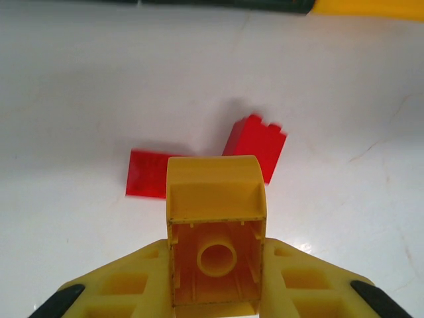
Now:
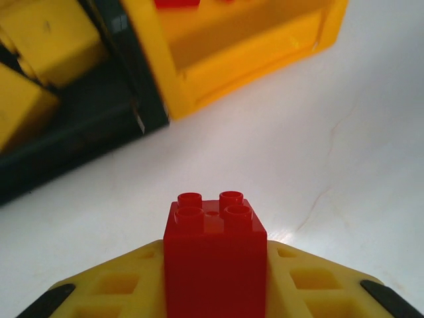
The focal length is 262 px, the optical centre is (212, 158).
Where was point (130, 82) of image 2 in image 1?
out of view
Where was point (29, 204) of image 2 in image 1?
[167, 28]
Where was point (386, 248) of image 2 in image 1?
[411, 217]
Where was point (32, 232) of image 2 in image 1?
[159, 50]
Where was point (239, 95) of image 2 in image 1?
[348, 33]
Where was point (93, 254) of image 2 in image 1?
[194, 92]
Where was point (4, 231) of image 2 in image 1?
[140, 38]
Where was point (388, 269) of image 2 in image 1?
[406, 236]
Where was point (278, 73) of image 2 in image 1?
[382, 33]
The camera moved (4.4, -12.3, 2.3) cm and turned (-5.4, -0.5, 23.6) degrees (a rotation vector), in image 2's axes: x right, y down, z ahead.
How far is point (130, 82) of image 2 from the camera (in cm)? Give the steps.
Match in image 1: out of view, so can't triangulate
Estimated depth ~ 12.7 cm
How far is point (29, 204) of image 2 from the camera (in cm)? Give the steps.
Match in image 1: (167, 28)
Lens distortion: small
With the camera's turn undone = (167, 28) rotated by (5.4, 0.5, -23.6) degrees = (112, 27)
Parallax in y = 27 - 204 = -177 px
Pixels from centre = 27 - 158 = -131 px
Depth = (focal length * move down - pixels from centre * move ahead) / parallax = (262 * (-12.3) - (-131) * 2.3) / (-177) = (-3222.6 - (-301.3)) / (-177) = -2921.3 / (-177) = 16.5 cm
